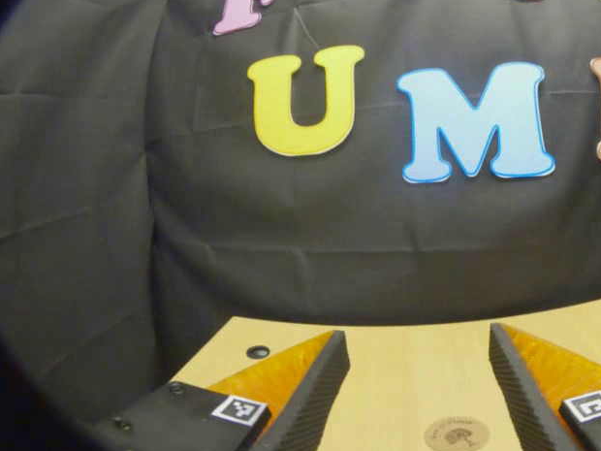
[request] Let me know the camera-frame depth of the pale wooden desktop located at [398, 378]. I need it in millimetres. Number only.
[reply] 549
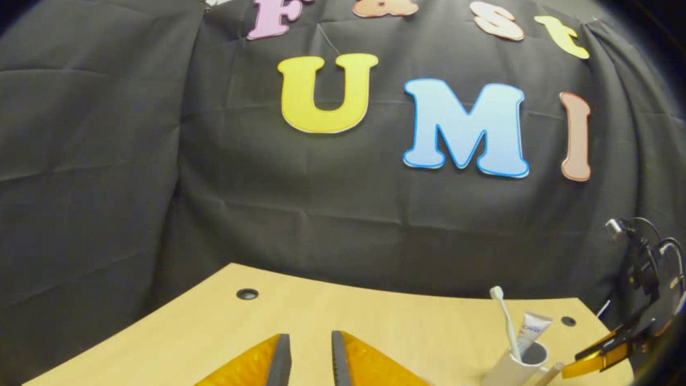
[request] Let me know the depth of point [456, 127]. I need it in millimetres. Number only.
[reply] 800
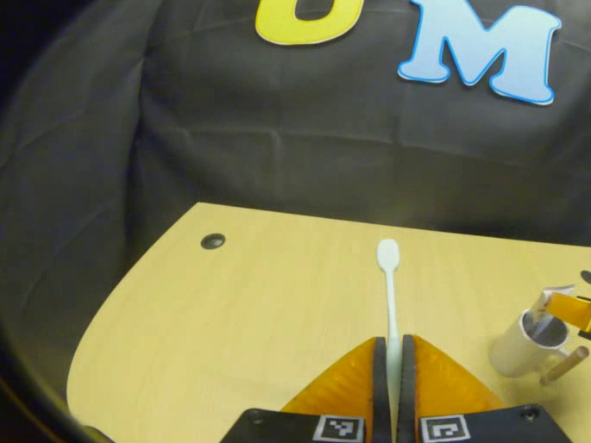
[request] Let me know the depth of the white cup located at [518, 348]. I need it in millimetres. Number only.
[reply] 230
